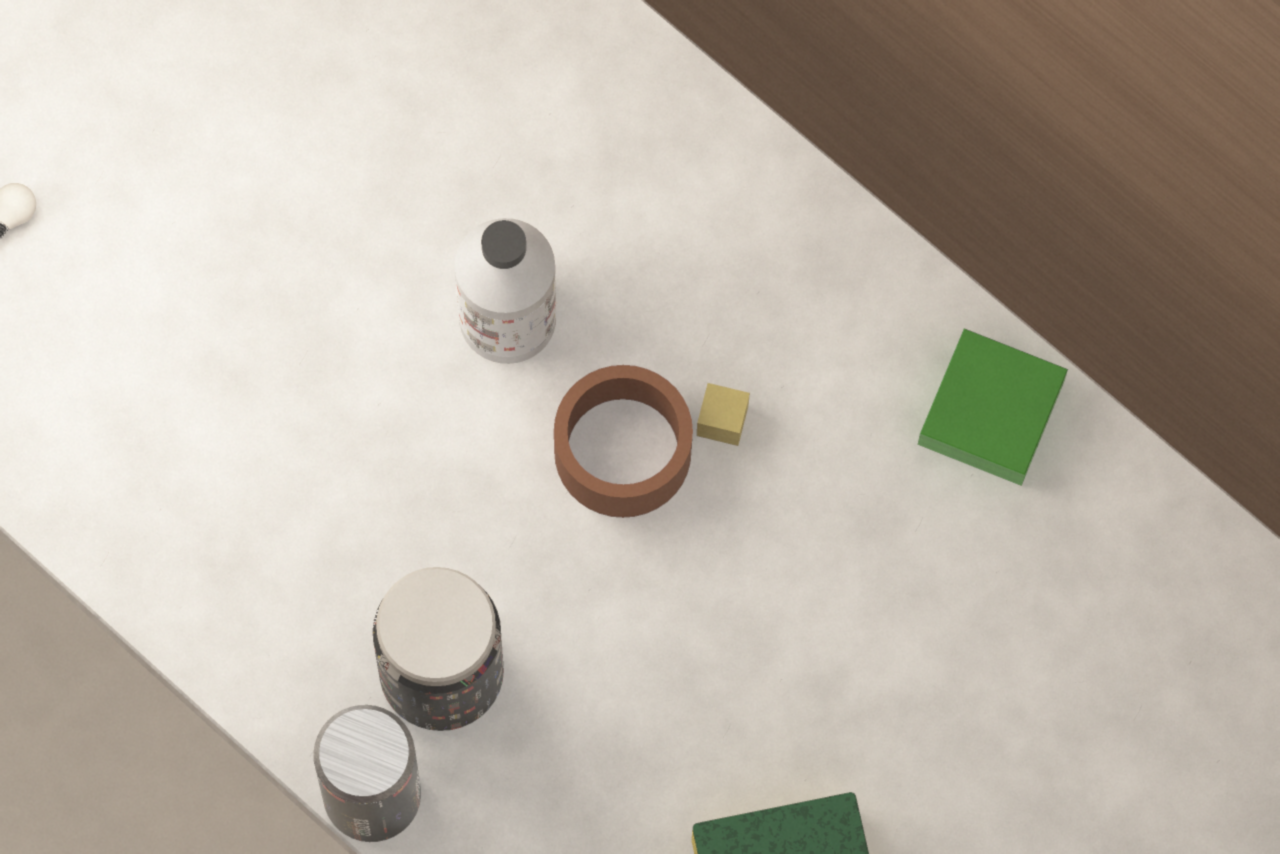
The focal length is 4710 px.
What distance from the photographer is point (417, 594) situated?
3.080 m

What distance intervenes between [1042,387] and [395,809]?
21.16 inches

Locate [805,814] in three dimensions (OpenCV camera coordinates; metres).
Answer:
(0.110, 0.257, 3.126)

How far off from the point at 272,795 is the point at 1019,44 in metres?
1.093

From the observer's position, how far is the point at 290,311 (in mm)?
3272

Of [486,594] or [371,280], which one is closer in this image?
[486,594]

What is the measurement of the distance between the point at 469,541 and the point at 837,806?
0.318 metres

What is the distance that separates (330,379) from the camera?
3.257m

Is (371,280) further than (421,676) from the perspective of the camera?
Yes

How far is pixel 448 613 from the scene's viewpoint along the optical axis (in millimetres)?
3076

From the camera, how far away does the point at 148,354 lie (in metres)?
3.262

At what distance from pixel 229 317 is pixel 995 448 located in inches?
21.21

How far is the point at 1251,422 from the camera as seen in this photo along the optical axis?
3.618m

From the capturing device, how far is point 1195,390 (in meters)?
3.655

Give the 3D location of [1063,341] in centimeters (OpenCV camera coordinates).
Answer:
(34.1, -6.9, 379.4)

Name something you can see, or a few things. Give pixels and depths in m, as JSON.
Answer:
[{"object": "bottle", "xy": [506, 290], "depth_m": 3.148}, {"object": "jar", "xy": [438, 649], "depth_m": 3.069}]

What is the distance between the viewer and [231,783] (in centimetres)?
407.8
